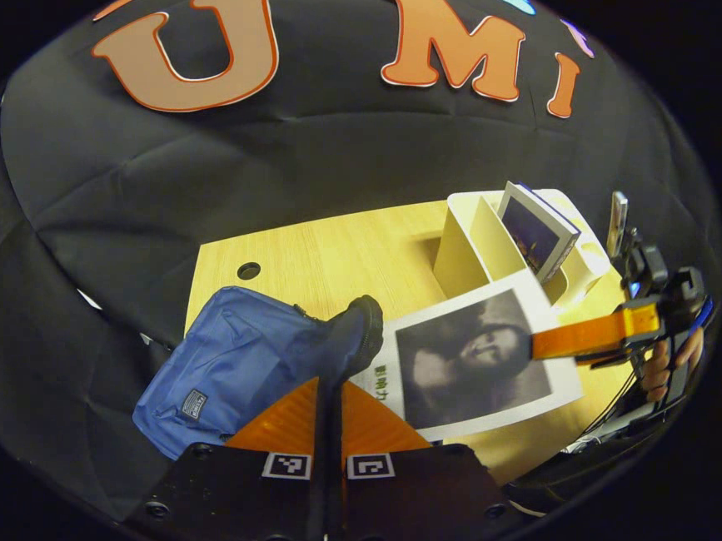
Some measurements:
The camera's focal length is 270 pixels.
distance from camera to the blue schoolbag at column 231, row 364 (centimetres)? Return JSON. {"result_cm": 32.6}
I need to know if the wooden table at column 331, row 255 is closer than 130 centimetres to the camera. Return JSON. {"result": true}
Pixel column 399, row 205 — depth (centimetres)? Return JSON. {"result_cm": 76.4}
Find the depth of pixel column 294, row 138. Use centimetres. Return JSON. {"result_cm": 46.2}
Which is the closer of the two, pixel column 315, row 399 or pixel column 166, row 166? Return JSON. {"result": "pixel column 315, row 399"}
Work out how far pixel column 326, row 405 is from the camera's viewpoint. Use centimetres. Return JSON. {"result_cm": 10.9}
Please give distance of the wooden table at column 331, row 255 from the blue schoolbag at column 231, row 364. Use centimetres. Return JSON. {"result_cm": 37.8}
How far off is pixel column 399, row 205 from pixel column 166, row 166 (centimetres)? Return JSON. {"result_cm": 62.3}
